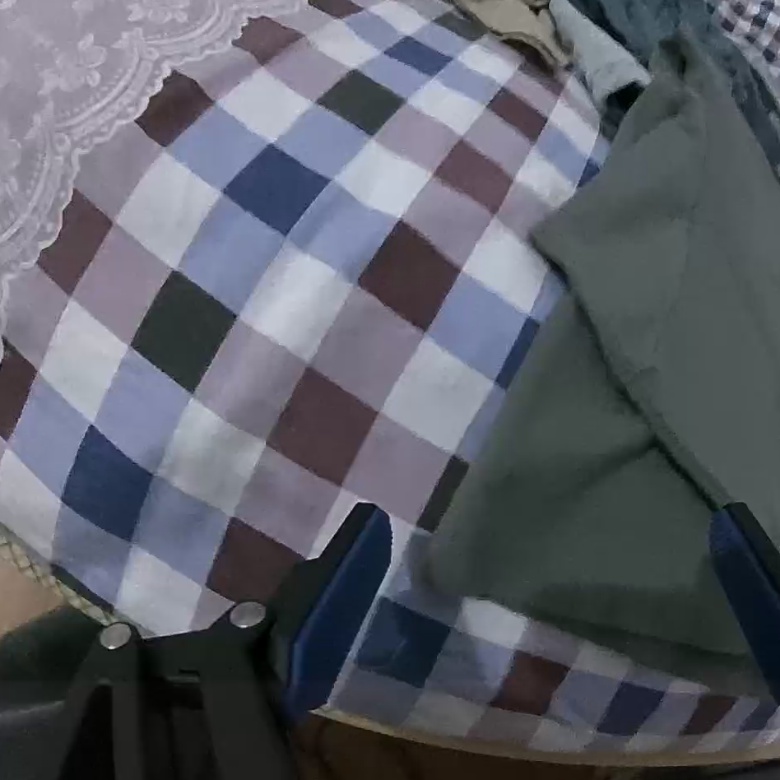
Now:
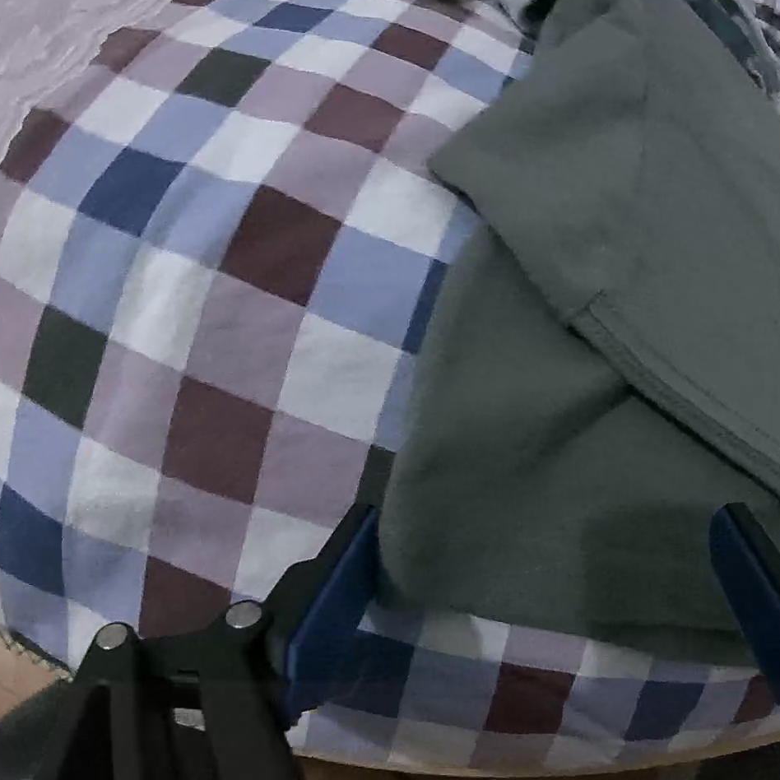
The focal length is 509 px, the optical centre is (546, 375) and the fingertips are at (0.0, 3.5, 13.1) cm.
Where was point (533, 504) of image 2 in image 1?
[568, 521]
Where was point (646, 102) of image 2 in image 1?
[696, 208]
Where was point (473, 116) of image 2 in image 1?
[567, 198]
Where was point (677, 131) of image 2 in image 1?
[716, 237]
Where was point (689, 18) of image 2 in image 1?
[740, 128]
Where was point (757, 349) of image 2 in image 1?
[751, 430]
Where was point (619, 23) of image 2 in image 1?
[685, 127]
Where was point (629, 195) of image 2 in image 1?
[675, 289]
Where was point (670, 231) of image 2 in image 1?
[701, 325]
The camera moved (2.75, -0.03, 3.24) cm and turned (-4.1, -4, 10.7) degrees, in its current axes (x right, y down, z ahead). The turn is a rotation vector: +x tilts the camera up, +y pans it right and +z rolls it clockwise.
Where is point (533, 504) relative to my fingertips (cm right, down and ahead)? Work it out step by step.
In image 1: (568, 521)
Lens distortion: small
Without the rotation = (568, 521) rotated by (4.1, 4, -10.7) degrees = (626, 474)
Disparity in x = 626 − 533 = 93 px
Pixels from centre = 626 − 546 = 80 px
Depth = (focal length × move right − pixels from centre × move ahead) ÷ disparity = (509 × 2.75 − 80 × 3.24) ÷ 93 = (1399.75 − 259.2) ÷ 93 = 1140.55 ÷ 93 = 12.3 cm
Right of the camera = (x − centre x) × depth ÷ focal length = (533 − 546) × 12.3 ÷ 509 = -0.3 cm
Down from the camera = (y − centre y) × depth ÷ focal length = (504 − 375) × 12.3 ÷ 509 = 3.1 cm
Offset = (right, down, depth) − fingertips = (-0.3, 3.1, 12.3) − (0.0, 3.5, 13.1) = (-0.3, -0.4, -0.8) cm
Between the fingers? yes
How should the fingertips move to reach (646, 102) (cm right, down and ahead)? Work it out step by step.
In image 1: (696, 208)
Lens distortion: significant, but it mostly cancels in the depth
Without the rotation = (696, 208) rotated by (4.1, 4, -10.7) degrees = (701, 133)
Disparity in x = 701 − 646 = 55 px
Pixels from centre = 701 − 546 = 155 px
Depth = (focal length × move right − pixels from centre × move ahead) ÷ disparity = (509 × 2.75 − 155 × 3.24) ÷ 55 = (1399.75 − 502.2) ÷ 55 = 897.55 ÷ 55 = 16.3 cm
Right of the camera ≈ 3.6 cm
Down from the camera ≈ -9.9 cm
Offset = (right, down, depth) − fingertips = (3.6, -9.9, 16.3) − (0.0, 3.5, 13.1) = (3.6, -13.4, 3.2) cm
Between the fingers? no
